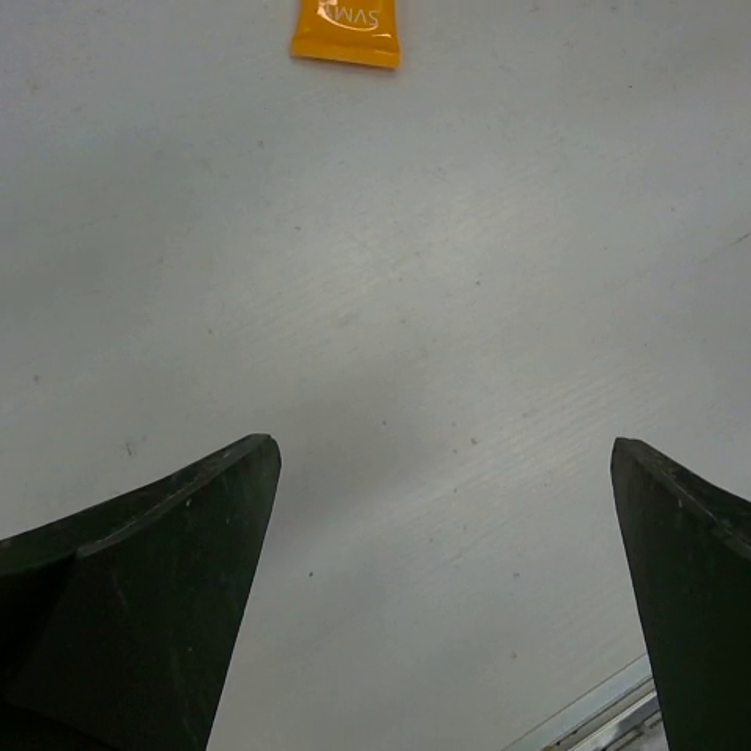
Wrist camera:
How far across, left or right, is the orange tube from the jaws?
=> 4.6cm left
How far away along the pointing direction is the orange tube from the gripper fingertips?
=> Approx. 19.6cm
